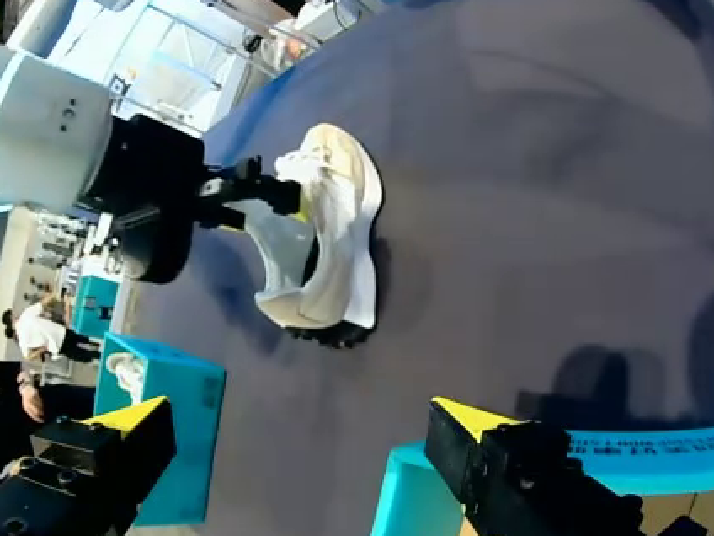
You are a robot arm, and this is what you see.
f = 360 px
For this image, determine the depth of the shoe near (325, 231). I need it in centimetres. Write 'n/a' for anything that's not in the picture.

35.7 centimetres

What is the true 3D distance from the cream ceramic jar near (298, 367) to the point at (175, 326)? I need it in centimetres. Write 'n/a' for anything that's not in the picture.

n/a

